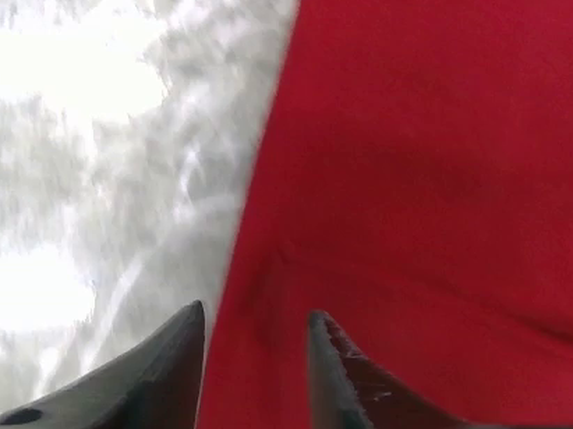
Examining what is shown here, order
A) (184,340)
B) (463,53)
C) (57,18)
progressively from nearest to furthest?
(184,340) < (57,18) < (463,53)

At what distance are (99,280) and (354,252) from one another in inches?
3.88

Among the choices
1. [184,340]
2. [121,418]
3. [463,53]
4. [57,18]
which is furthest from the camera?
[463,53]

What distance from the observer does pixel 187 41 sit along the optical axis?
197 mm

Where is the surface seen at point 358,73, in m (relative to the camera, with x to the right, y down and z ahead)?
(0.027, -0.052, 0.208)

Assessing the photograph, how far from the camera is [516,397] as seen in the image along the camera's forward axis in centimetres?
23.1

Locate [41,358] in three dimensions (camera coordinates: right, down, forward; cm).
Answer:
(-9.4, 5.5, 20.3)

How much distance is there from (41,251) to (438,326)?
0.520 ft

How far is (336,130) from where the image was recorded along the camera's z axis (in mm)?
209

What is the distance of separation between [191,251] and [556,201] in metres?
0.15

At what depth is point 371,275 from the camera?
218 mm

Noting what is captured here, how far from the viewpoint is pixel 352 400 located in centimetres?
8.4

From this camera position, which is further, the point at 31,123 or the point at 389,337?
the point at 389,337

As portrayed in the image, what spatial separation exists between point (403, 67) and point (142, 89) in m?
0.10

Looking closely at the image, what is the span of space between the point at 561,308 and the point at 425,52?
12.1cm

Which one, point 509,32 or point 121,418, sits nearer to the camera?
point 121,418

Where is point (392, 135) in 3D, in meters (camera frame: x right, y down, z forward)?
(0.040, -0.030, 0.212)

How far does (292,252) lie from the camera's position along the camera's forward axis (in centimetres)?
21.2

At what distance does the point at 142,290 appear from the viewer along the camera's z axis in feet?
0.68

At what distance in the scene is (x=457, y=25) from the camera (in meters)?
0.21

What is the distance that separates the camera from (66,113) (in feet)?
0.63

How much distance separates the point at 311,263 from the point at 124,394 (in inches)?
5.35
